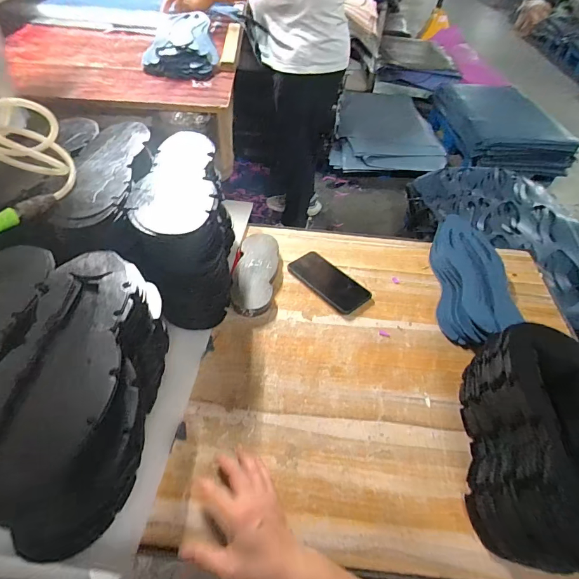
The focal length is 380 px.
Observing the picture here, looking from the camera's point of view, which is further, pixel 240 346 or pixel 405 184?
pixel 405 184

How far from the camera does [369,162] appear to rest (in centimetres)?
217.5

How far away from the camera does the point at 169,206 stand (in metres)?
0.539

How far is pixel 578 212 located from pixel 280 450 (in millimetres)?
2243

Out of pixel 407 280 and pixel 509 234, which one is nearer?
pixel 407 280

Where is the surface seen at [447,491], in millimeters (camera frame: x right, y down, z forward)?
(196, 250, 474)

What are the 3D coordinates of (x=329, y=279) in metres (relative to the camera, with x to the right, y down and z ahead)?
(0.078, -0.020, 0.742)

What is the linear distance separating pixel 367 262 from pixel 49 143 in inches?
22.45

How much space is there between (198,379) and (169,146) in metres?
0.387

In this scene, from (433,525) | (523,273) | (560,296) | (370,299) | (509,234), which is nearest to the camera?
(433,525)

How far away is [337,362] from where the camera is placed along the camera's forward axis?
1.999ft

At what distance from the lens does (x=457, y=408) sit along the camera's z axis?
1.797 feet

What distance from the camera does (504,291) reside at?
665mm

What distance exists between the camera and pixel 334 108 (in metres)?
2.128

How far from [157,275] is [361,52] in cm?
173.8

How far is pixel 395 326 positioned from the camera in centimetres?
66.2

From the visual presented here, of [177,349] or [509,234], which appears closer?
[177,349]

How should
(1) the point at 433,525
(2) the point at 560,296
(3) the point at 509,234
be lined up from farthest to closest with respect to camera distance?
(3) the point at 509,234 > (2) the point at 560,296 > (1) the point at 433,525

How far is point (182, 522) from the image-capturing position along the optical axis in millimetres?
446

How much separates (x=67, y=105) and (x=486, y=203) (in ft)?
5.240

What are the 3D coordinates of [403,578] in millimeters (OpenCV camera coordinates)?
(123, 312, 414)

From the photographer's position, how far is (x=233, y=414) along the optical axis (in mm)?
537

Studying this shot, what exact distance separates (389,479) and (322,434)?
0.100 metres
